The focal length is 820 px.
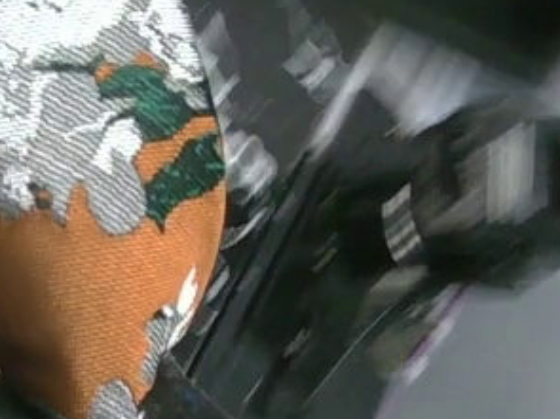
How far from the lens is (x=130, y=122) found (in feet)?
0.289

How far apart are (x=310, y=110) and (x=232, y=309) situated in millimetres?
141

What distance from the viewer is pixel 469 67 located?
0.448 feet

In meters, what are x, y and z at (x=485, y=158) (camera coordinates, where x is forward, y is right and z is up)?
(0.413, 0.093, 0.024)

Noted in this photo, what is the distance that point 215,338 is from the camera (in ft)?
1.443

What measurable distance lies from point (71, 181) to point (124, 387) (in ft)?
0.074

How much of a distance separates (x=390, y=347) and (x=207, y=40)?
0.223m

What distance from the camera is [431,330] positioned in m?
0.572

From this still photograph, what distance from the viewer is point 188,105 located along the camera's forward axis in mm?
92

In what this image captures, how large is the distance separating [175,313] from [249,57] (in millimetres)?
417

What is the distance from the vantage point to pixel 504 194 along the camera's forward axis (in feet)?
1.330

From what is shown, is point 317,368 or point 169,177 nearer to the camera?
point 169,177

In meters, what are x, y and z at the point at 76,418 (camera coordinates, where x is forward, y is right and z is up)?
(0.083, -0.021, -0.022)

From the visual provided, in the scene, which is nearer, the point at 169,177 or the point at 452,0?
the point at 169,177

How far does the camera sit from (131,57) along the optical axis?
0.090 m

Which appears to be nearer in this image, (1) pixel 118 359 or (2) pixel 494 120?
(1) pixel 118 359

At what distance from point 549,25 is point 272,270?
0.353 metres

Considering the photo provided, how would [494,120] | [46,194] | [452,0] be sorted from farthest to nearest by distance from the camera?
[494,120]
[452,0]
[46,194]

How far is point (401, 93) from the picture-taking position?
1.894 feet

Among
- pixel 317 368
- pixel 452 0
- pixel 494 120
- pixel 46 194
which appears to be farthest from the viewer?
pixel 317 368

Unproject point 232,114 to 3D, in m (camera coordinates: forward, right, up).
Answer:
(0.478, -0.029, 0.055)

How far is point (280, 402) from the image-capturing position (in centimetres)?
46.7
